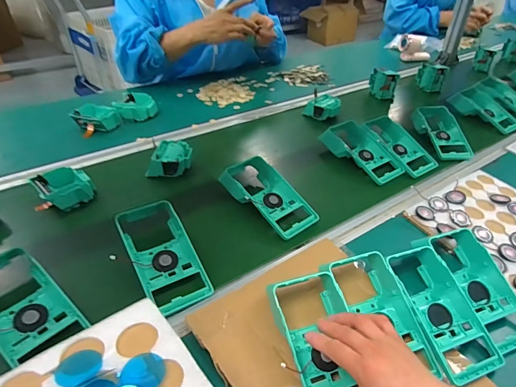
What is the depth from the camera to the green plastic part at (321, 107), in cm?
92.5
